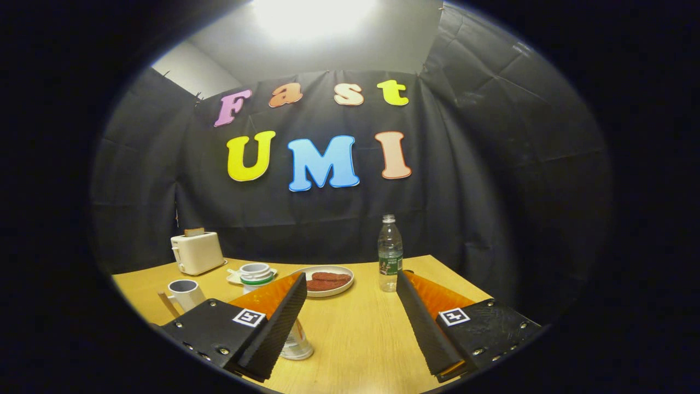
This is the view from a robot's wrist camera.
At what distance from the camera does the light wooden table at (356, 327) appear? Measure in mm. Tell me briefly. Looking through the camera, the light wooden table at (356, 327) is about 266 millimeters away.
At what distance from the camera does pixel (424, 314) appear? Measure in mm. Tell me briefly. Looking through the camera, pixel (424, 314) is about 75 millimeters away.
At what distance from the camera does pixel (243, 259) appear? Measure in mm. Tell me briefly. Looking through the camera, pixel (243, 259) is about 850 millimeters away.
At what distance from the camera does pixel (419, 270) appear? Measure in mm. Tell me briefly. Looking through the camera, pixel (419, 270) is about 548 millimeters away.
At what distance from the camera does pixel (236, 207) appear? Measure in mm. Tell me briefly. Looking through the camera, pixel (236, 207) is about 866 millimeters away.
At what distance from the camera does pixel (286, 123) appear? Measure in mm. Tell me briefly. Looking through the camera, pixel (286, 123) is about 882 millimeters away.
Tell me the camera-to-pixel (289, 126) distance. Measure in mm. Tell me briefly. The camera sees pixel (289, 126) at a depth of 881 millimeters.
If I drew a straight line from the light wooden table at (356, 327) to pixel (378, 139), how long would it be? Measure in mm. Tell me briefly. Straight-line distance, the light wooden table at (356, 327) to pixel (378, 139): 934 millimeters.
